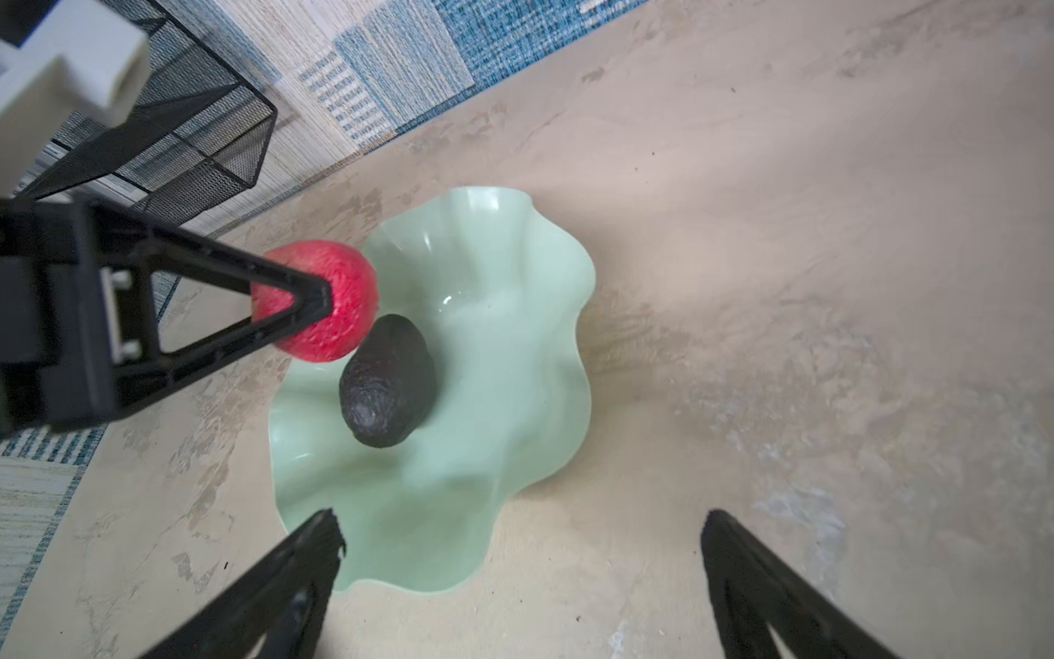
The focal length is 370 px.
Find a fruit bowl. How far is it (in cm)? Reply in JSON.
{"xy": [485, 273], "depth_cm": 27.5}
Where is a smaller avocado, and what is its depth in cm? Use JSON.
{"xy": [390, 372], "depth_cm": 24.1}
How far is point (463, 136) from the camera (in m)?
0.413
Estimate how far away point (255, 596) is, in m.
0.067
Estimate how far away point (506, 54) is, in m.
0.443
